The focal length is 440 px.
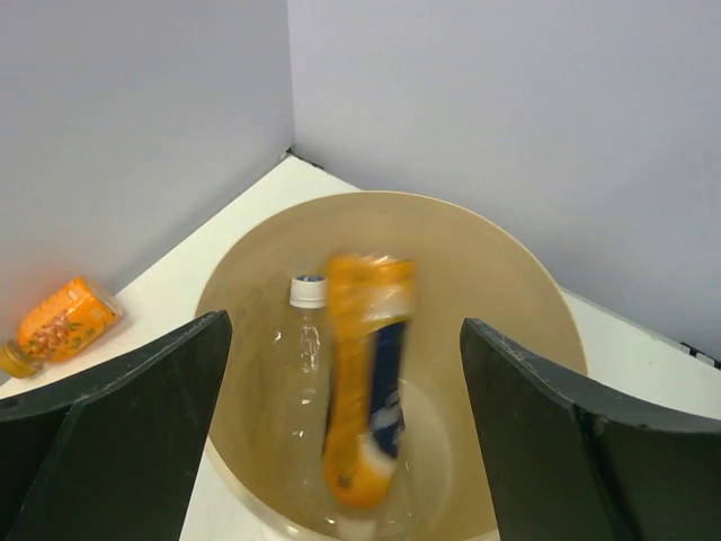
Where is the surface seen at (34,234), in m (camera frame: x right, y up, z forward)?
(-0.322, 0.040, 0.436)

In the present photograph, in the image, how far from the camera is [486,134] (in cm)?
54.6

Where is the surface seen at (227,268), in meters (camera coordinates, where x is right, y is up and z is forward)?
(-0.085, 0.004, 0.286)

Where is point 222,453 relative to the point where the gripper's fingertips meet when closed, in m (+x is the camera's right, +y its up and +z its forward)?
(-0.065, -0.074, 0.077)

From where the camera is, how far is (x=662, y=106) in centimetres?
42.1

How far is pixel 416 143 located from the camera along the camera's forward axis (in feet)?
2.020

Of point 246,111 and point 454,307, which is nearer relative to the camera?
point 454,307

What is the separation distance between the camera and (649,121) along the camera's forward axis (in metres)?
0.435

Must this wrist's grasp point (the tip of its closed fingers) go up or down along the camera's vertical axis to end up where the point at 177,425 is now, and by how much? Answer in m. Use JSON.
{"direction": "down", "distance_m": 0.020}

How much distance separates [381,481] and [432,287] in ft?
0.524

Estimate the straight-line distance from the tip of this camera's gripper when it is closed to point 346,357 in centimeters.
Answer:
20.3

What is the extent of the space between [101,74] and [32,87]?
6.5cm

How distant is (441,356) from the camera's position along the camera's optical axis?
426 millimetres

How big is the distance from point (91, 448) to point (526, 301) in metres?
0.289

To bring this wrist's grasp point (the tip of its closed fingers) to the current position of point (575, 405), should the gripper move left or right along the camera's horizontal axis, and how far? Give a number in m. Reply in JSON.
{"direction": "right", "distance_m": 0.042}

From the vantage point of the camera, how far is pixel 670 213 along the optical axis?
0.485 meters

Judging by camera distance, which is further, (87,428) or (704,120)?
(704,120)

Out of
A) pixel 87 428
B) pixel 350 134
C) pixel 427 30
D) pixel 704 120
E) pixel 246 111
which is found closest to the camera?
pixel 87 428

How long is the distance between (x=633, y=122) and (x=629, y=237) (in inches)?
5.80

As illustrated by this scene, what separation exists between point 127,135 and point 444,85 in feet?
1.206

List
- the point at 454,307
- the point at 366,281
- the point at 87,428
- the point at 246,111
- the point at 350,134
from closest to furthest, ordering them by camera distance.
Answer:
the point at 87,428 → the point at 366,281 → the point at 454,307 → the point at 246,111 → the point at 350,134

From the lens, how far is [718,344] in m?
0.557

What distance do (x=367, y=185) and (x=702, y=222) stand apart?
0.443 metres

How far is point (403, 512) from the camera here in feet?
1.285

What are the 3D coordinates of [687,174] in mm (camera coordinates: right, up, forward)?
(338, 104, 449)

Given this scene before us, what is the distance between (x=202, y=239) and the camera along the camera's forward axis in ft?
1.990

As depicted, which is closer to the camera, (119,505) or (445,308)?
(119,505)
